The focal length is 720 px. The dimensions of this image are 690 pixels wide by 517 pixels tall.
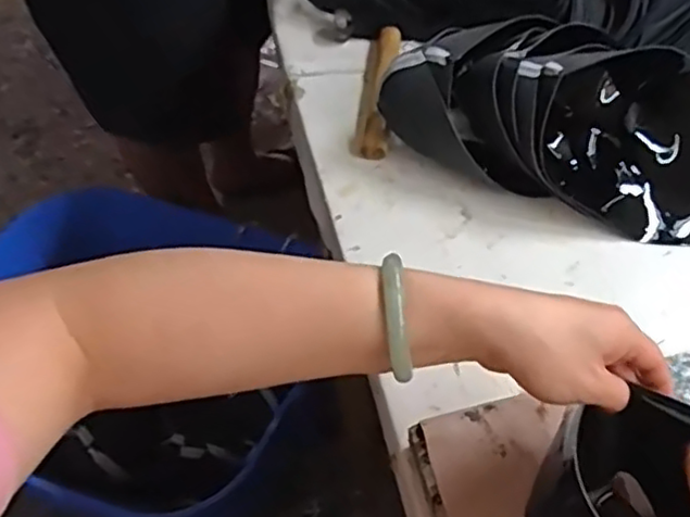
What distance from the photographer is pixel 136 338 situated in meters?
0.356

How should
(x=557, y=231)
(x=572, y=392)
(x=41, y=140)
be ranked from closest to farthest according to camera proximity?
(x=572, y=392), (x=557, y=231), (x=41, y=140)

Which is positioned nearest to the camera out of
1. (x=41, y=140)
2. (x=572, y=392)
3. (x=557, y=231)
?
(x=572, y=392)

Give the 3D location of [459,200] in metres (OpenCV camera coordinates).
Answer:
(0.108, -0.054, 0.671)

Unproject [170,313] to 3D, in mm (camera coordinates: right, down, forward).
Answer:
(-77, 27, 361)

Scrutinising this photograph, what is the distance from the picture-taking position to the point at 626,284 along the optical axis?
1.921 feet

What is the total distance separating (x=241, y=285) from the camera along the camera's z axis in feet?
1.219

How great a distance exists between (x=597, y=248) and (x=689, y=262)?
8.4 cm

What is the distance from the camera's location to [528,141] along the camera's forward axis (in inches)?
24.64

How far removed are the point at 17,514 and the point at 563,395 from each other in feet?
3.703

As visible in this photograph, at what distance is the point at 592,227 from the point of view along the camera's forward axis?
634 millimetres

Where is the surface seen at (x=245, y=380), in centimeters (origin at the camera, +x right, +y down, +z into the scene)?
(-4.8, 6.4, 39.2)

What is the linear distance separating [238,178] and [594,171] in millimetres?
1136

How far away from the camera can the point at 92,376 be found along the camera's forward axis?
362 millimetres

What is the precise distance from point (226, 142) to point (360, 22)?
85.4 cm

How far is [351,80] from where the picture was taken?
824 mm

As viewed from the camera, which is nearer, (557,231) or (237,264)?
(237,264)

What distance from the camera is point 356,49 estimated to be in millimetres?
873

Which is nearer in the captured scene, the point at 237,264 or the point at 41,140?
the point at 237,264

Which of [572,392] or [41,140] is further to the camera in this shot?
[41,140]

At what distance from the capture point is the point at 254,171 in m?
1.736

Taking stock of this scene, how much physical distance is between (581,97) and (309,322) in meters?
0.440

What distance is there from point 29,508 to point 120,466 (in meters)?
0.267
